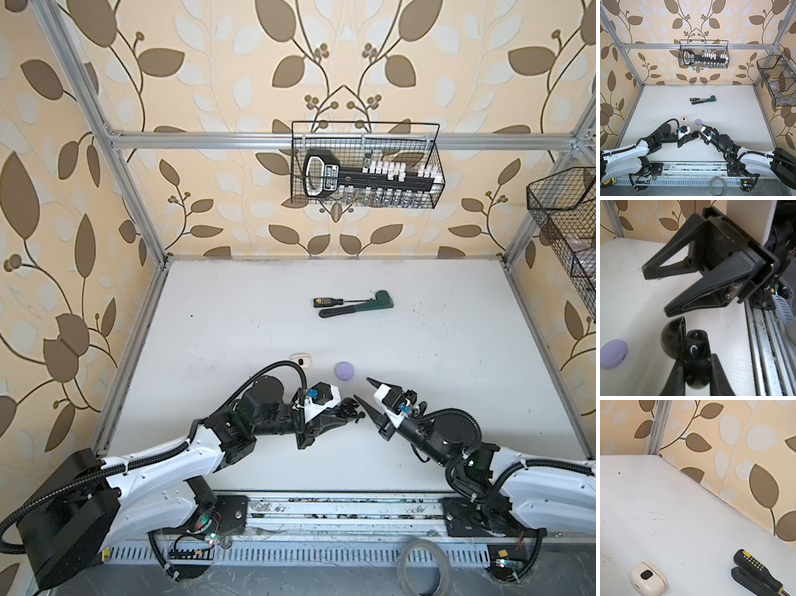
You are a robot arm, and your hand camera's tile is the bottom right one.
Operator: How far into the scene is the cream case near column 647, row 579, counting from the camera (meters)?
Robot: 0.321 meters
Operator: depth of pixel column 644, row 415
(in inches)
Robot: 32.7 inches
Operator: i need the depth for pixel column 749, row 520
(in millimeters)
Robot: 669 millimeters
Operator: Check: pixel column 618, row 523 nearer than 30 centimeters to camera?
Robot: no
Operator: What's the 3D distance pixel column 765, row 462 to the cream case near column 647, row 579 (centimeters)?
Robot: 46.5 centimeters
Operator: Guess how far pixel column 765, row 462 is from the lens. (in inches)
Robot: 26.4 inches
